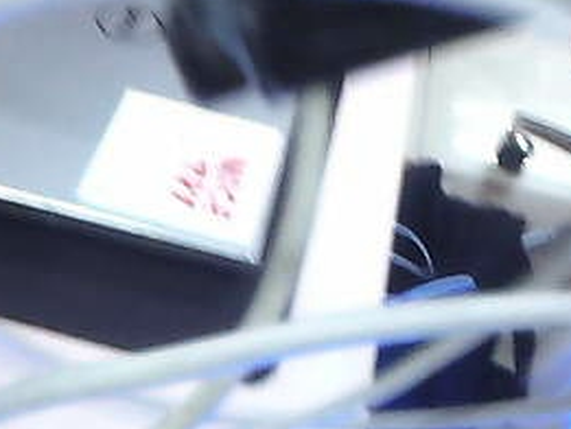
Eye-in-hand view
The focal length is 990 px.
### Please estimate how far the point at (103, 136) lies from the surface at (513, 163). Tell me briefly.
Around 1.243 metres.

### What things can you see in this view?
White square with red marks, pale cables, dark item, blue item

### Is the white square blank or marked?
Marked in red

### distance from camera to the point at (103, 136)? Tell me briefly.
I'd say 0.535 metres.

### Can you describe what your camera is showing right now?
A blurry, overexposed view of a white card or sheet with red marks on a grey surface, with pale cables across the foreground and dark and blue items to the right.

